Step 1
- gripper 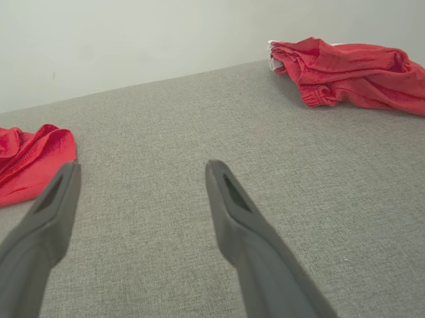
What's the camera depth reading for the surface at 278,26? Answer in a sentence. It's roughly 64.1cm from the lens.
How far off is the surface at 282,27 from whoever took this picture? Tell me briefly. Depth: 64.5cm.
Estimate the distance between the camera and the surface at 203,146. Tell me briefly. 29.7cm or so.
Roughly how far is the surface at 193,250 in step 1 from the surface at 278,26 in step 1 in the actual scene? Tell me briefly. About 55.6cm.
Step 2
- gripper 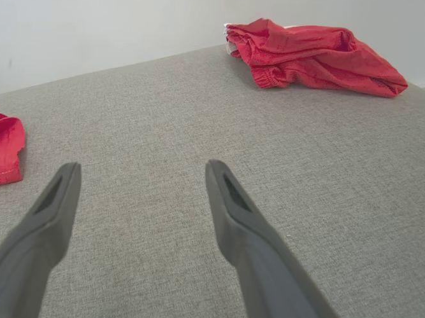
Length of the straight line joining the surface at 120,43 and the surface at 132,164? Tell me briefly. Roughly 41.8cm.
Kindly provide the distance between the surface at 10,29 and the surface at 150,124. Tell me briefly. Around 41.3cm.
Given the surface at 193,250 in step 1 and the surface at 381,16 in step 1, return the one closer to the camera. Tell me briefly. The surface at 193,250 in step 1, I think.
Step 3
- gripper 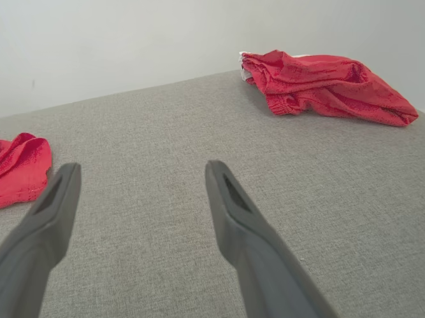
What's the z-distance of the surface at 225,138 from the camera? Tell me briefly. Close to 32.5cm.
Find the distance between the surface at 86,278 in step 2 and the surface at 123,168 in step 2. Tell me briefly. 9.5cm
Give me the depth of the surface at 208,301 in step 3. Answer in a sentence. The camera is 18.7cm from the surface at 208,301 in step 3.
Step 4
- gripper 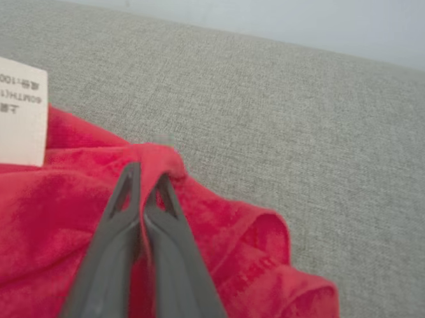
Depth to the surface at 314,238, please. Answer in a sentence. The surface at 314,238 sits about 12.6cm away.
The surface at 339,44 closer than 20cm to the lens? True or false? False
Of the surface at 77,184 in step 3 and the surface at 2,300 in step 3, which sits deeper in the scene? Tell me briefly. The surface at 77,184 in step 3, I'd say.
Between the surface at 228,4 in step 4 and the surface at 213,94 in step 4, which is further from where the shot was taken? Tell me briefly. The surface at 228,4 in step 4, by depth.
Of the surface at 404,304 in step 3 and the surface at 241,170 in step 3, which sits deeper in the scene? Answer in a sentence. The surface at 241,170 in step 3 is deeper.
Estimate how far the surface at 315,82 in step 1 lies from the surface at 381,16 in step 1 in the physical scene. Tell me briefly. ~47.9cm
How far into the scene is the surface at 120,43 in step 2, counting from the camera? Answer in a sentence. I'd say 57.9cm.
